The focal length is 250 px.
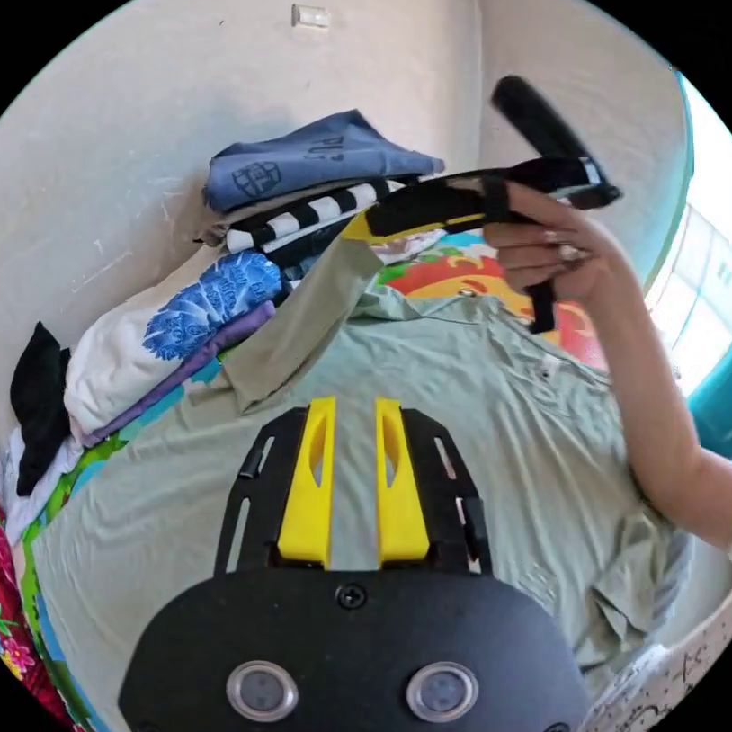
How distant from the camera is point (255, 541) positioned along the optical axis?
55 millimetres

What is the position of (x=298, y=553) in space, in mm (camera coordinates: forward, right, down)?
(53, -18, 49)

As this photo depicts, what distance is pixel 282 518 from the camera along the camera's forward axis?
0.06 meters

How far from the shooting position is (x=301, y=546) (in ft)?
0.18

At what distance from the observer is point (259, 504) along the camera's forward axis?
0.215ft

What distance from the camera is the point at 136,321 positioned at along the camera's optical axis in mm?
370

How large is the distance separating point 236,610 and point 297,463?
2.02 inches

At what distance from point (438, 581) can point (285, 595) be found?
1.35 inches

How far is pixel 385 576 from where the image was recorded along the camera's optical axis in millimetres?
44

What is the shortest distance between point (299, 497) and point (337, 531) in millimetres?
178

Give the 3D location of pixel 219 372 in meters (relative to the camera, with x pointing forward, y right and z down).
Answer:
(0.351, -0.223, 0.006)

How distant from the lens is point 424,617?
1.37 inches

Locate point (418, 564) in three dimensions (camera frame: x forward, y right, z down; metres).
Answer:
(0.054, 0.015, 0.052)

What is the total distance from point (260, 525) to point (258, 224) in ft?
1.70

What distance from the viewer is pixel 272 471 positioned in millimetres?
77

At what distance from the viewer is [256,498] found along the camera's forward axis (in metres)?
0.07

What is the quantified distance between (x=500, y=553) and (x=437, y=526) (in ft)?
0.66

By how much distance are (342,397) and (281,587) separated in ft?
0.89
